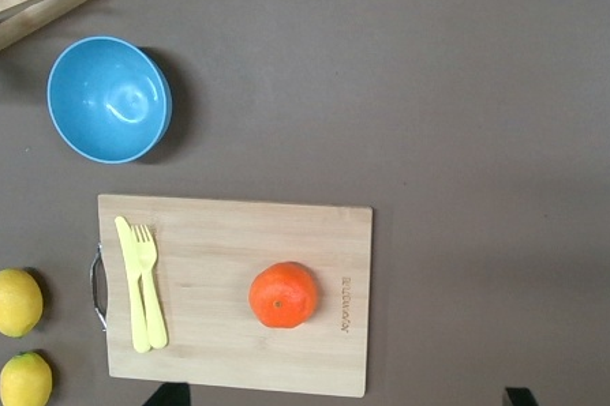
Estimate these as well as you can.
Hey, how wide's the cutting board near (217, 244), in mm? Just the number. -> 324
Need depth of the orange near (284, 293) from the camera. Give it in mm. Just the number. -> 572
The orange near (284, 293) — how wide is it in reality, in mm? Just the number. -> 74
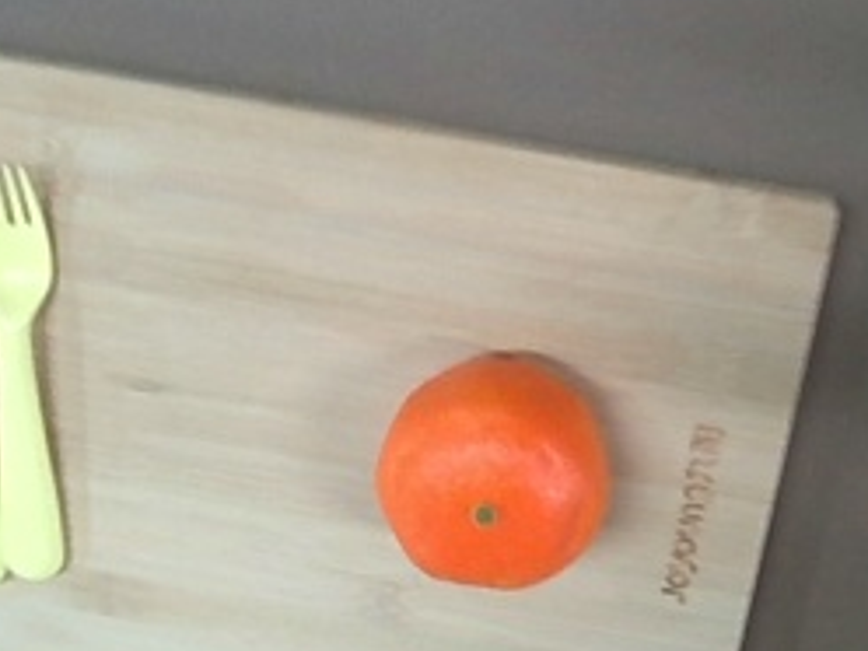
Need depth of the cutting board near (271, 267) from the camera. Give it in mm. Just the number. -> 457
